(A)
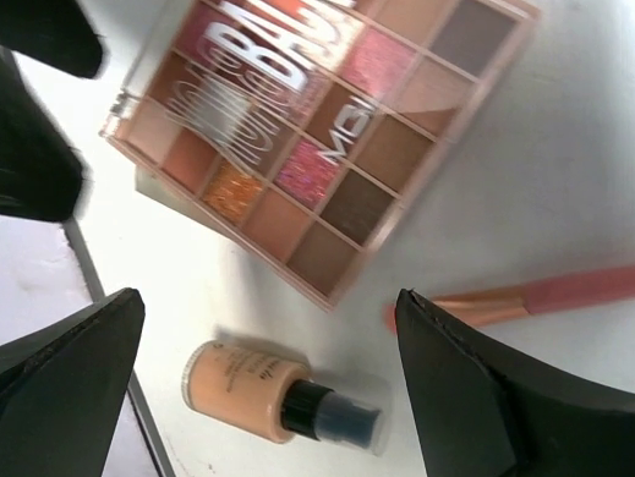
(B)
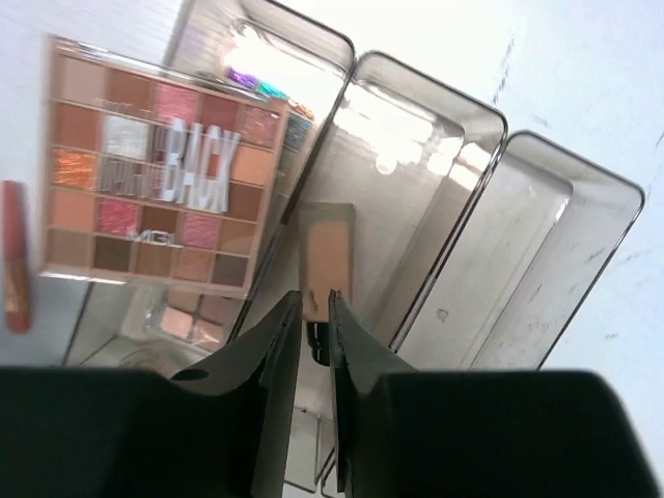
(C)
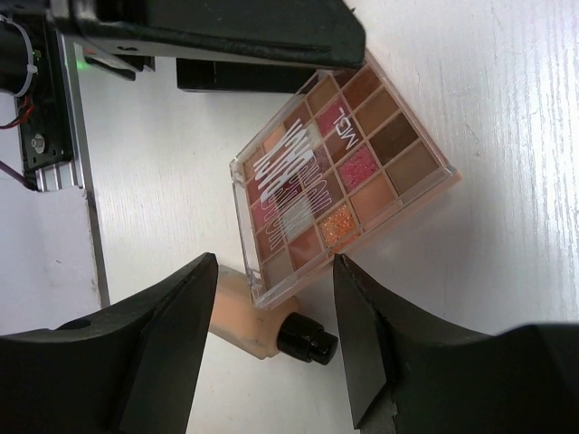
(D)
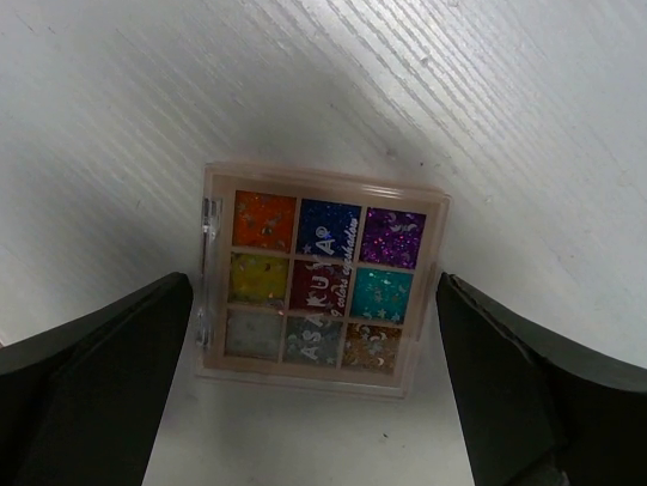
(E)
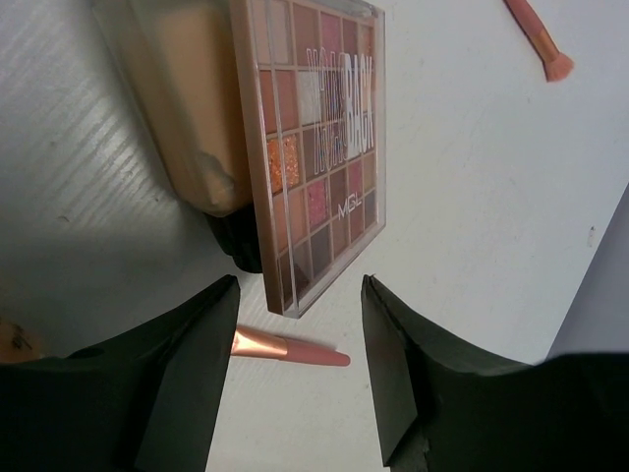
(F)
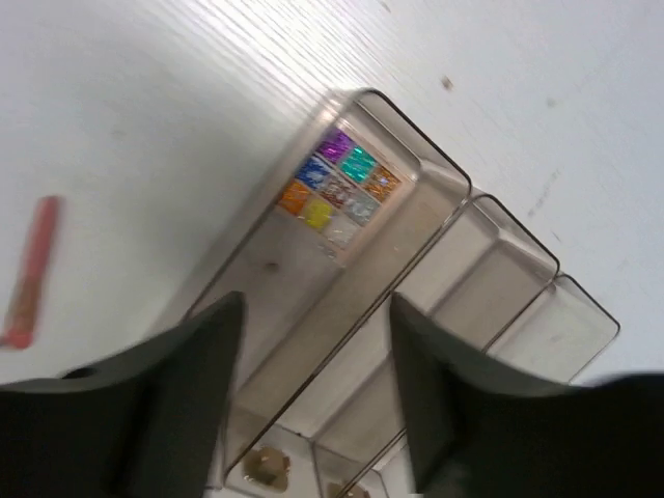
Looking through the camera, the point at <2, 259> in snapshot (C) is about 43.8 cm away.
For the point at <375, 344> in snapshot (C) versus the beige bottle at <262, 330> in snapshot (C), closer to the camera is the point at <375, 344> in snapshot (C).
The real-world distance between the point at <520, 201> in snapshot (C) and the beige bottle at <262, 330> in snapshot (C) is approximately 14.4 cm.
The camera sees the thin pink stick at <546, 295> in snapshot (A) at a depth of 15.4 cm.
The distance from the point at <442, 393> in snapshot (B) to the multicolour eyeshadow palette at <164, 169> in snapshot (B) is 18.7 cm.
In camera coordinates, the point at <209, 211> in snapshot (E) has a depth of 12.9 cm.
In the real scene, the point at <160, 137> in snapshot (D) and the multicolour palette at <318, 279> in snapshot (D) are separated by 6.4 cm, point to point.
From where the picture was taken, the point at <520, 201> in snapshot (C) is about 15.6 cm away.
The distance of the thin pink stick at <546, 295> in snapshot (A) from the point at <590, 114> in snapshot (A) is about 5.5 cm.
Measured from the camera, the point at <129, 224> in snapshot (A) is 25.9 cm away.
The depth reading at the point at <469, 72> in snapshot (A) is 13.6 cm.
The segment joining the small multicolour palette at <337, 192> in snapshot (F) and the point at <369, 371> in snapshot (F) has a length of 14.7 cm.
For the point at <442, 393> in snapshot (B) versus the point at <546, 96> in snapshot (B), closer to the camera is the point at <442, 393> in snapshot (B).
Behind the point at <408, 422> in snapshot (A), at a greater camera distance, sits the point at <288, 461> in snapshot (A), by 5.2 cm.
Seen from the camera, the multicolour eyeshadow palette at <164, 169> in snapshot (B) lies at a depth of 19.0 cm.
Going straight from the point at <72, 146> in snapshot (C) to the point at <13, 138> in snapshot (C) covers 12.0 cm.
